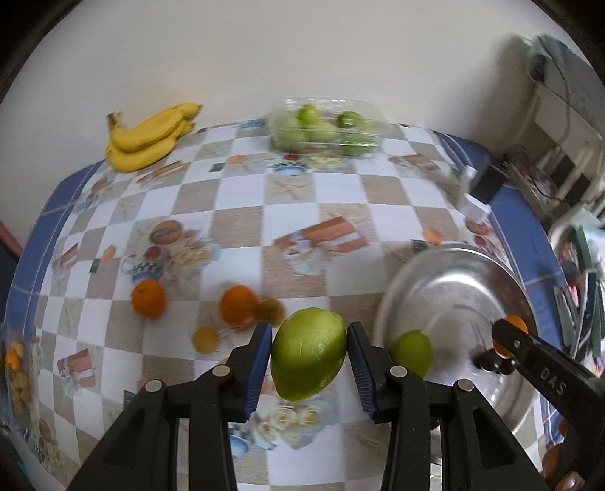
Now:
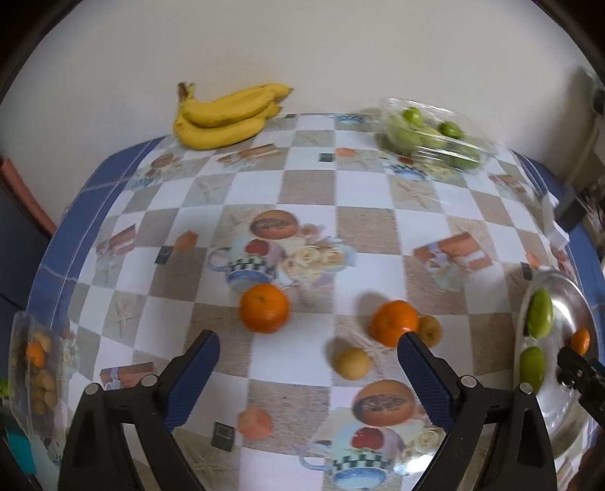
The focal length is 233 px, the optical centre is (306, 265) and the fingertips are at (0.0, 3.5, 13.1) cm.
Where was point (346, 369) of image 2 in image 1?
[199, 344]
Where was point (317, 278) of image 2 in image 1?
[189, 273]
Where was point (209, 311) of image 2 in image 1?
[121, 305]
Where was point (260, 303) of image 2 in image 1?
[140, 294]
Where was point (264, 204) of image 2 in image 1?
[161, 216]
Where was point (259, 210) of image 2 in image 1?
[157, 222]
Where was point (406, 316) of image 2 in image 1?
[240, 300]
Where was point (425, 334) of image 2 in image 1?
[263, 315]
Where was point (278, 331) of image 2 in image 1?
[161, 317]
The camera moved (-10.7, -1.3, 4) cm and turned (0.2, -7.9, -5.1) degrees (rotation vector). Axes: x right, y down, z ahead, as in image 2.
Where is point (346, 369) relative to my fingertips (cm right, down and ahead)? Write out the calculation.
Match in image 1: (199, 344)
Lens distortion: too large to triangulate
Depth by eye ≈ 15.5 cm
Right of the camera ≈ 2.9 cm
Down from the camera ≈ 7.5 cm
Offset = (right, down, depth) - fingertips = (2.9, 7.5, 15.5) - (0.0, 3.5, 13.1) = (2.9, 4.0, 2.4) cm
Between the fingers? no
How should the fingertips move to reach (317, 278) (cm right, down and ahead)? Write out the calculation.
Match in image 1: (189, 273)
Lens distortion: too large to triangulate
Depth by eye ≈ 21.1 cm
Right of the camera = (x - centre x) · depth / focal length = (317 - 306) · 21.1 / 233 = 1.0 cm
Down from the camera = (y - centre y) · depth / focal length = (278 - 265) · 21.1 / 233 = 1.2 cm
Offset = (right, down, depth) - fingertips = (1.0, 1.2, 21.1) - (0.0, 3.5, 13.1) = (1.0, -2.3, 8.0) cm
Between the fingers? no
